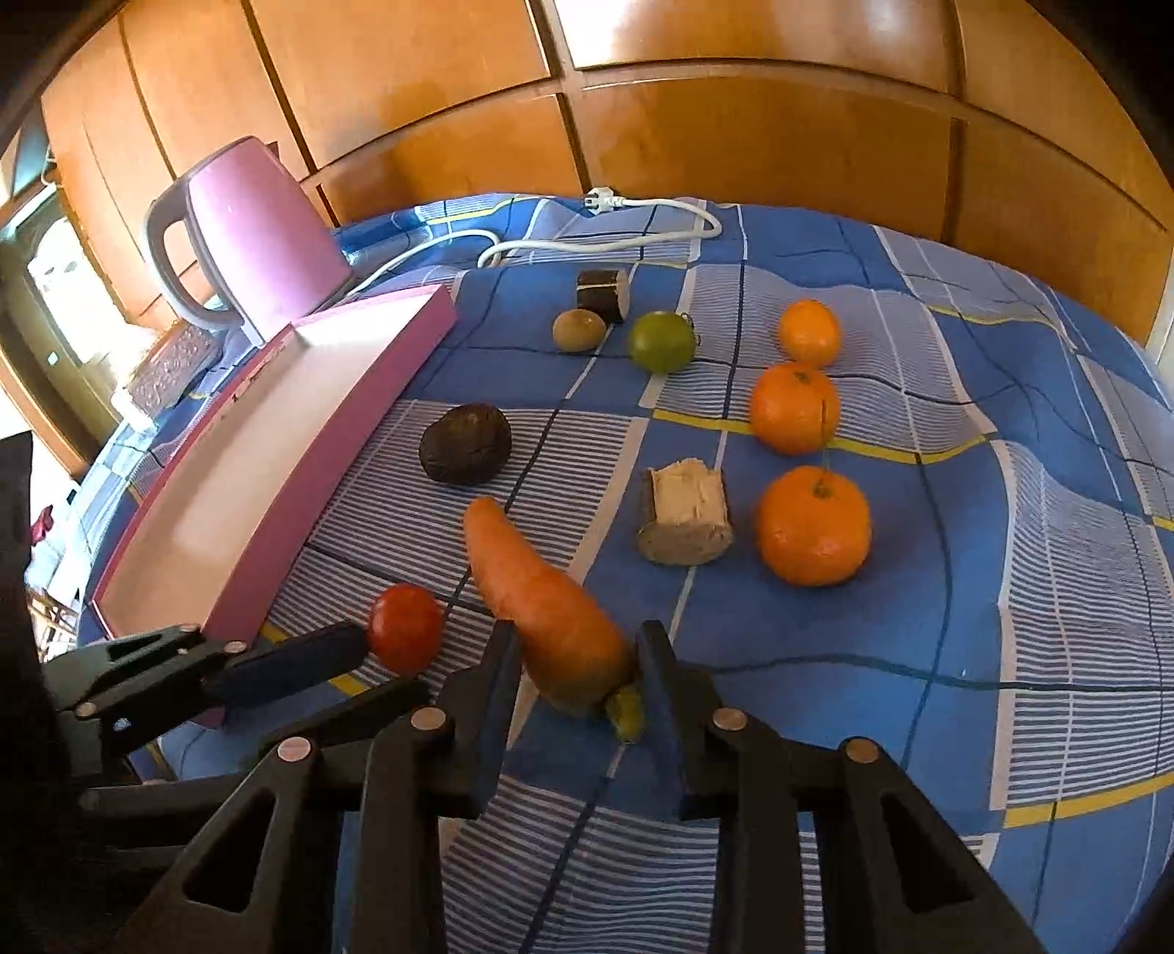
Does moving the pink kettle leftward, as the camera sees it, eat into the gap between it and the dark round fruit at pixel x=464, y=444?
No.
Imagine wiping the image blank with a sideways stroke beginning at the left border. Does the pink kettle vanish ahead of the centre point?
Yes.
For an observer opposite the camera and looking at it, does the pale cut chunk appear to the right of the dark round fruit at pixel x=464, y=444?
No.
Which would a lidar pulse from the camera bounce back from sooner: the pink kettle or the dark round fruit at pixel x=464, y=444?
The dark round fruit.
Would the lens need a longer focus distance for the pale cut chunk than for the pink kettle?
No.
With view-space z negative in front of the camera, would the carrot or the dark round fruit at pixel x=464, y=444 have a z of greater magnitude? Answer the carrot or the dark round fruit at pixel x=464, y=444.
The dark round fruit.
